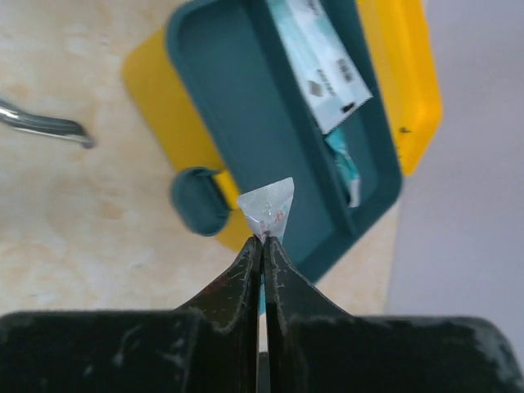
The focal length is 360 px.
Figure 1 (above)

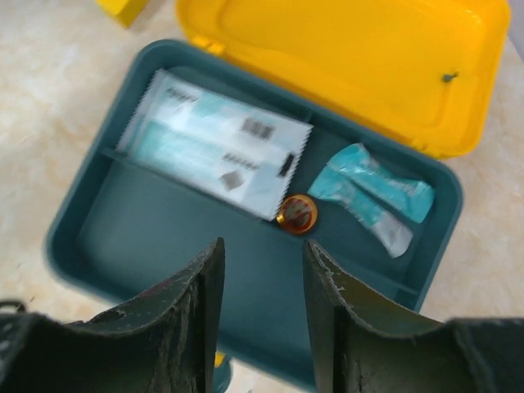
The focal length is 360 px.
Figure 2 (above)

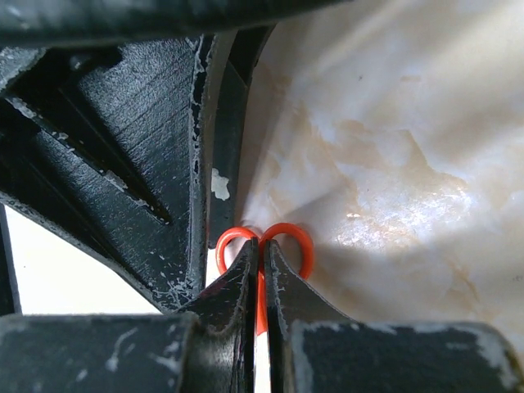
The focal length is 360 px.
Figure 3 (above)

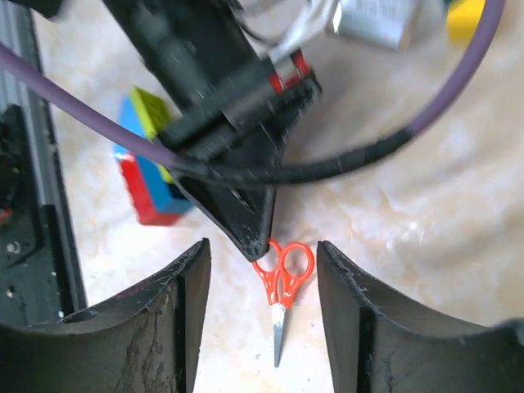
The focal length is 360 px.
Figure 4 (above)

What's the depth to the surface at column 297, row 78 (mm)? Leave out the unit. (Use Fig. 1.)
254
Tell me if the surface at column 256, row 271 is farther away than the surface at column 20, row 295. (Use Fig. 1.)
no
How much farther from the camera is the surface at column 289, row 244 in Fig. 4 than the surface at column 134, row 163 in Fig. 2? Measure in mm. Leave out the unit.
33
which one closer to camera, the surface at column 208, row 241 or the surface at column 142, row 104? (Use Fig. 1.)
surface at column 142, row 104
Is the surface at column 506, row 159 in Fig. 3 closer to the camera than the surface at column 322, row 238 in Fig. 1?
yes
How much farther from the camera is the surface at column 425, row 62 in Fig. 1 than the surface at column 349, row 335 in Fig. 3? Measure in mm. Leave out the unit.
381
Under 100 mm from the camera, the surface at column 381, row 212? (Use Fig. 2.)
no
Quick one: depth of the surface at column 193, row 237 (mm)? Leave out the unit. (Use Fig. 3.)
105
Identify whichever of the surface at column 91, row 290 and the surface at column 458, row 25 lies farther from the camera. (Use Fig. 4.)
surface at column 91, row 290
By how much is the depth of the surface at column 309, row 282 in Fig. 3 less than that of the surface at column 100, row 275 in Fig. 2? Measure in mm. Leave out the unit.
80
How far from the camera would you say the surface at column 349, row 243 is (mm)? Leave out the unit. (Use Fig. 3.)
133
